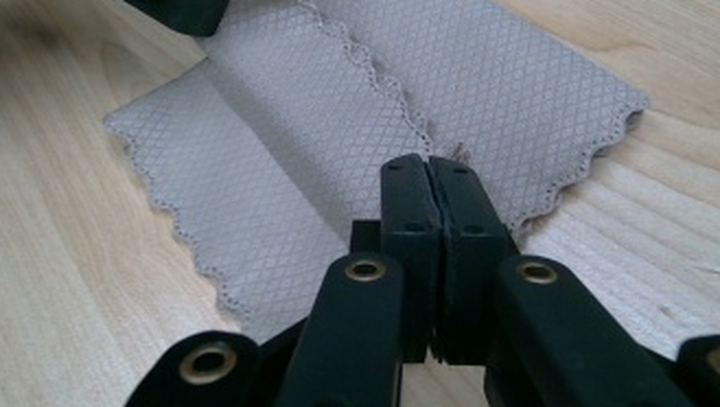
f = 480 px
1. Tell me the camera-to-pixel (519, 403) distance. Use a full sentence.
Looking through the camera, pixel (519, 403) is about 6.6 cm away.
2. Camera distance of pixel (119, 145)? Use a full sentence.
The depth of pixel (119, 145) is 16.5 cm.
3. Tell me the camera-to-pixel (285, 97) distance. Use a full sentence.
The distance from the camera to pixel (285, 97) is 14.2 cm.
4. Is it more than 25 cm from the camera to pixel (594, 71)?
no
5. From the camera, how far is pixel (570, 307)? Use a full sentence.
The estimated depth of pixel (570, 307) from the camera is 6.1 cm.
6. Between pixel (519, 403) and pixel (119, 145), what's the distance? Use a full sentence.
The Euclidean distance from pixel (519, 403) to pixel (119, 145) measures 15.1 cm.
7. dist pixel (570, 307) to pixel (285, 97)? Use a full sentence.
The Euclidean distance from pixel (570, 307) to pixel (285, 97) measures 10.5 cm.
